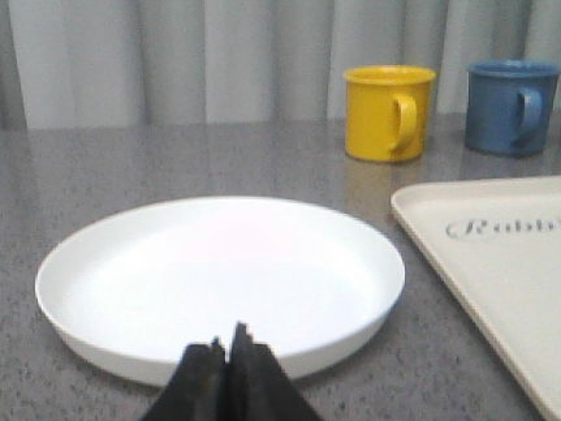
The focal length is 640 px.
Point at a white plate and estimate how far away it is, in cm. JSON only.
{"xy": [160, 278], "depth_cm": 36.3}
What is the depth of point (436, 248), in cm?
38.0
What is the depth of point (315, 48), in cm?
70.6
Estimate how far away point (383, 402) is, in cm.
25.4
